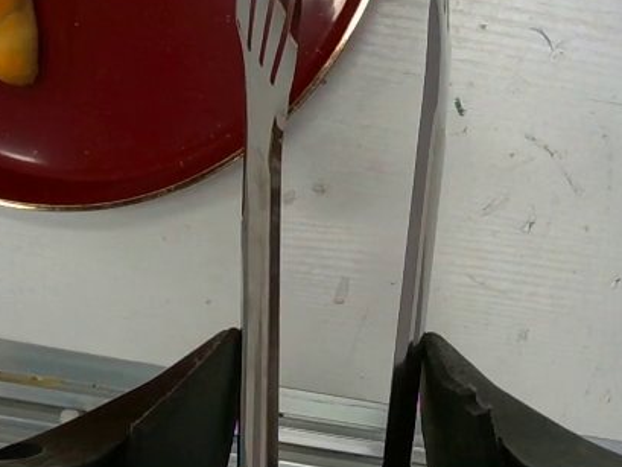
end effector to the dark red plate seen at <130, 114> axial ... 150 mm
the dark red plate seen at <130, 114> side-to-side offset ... 99 mm to the left
